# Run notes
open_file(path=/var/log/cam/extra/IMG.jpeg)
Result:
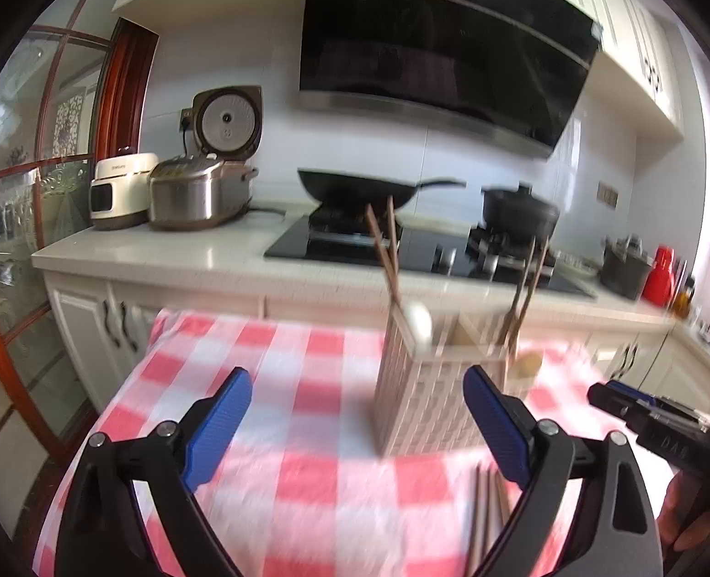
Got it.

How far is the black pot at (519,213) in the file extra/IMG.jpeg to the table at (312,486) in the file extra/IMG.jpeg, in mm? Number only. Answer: 713
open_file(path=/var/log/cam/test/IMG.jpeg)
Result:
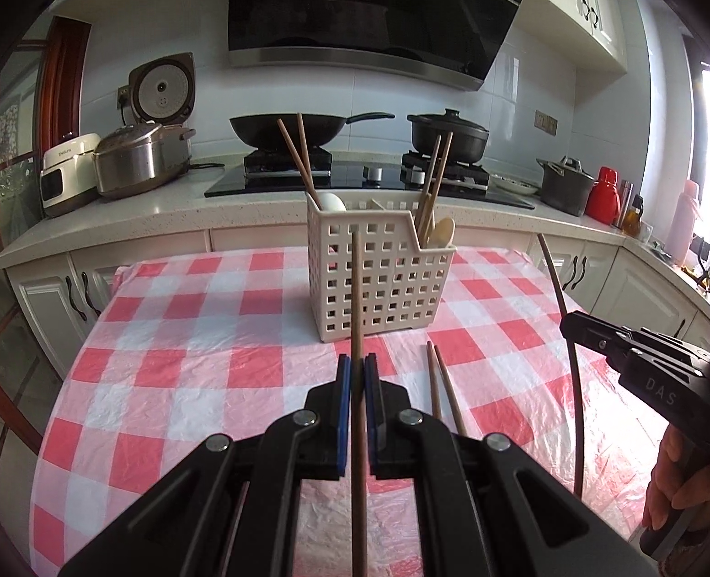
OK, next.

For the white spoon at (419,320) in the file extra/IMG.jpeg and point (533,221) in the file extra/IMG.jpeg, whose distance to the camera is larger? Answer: point (533,221) in the file extra/IMG.jpeg
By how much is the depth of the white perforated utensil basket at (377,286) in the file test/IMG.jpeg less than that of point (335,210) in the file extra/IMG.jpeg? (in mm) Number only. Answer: 362
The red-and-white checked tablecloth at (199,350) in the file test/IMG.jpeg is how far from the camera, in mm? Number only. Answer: 278
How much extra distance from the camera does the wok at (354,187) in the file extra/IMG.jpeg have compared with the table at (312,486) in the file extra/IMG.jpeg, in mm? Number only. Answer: 358
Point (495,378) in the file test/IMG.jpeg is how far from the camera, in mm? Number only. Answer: 273
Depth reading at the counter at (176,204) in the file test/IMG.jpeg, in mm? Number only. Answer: 441
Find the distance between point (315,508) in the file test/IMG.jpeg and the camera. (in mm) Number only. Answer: 157
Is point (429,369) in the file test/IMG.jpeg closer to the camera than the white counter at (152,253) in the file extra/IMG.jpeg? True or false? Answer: true
